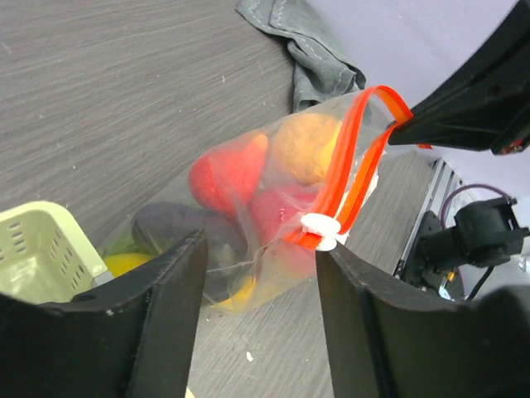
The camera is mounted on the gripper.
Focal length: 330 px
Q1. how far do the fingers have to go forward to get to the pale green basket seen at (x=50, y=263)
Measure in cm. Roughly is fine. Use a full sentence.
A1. The forward offset of the pale green basket seen at (x=50, y=263) from the gripper's fingertips along the approach axis is 5 centimetres.

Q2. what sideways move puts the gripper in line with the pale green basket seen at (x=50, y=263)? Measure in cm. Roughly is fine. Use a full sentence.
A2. Compared with the fingertips, the pale green basket seen at (x=50, y=263) sits off to the side by 18 centimetres left.

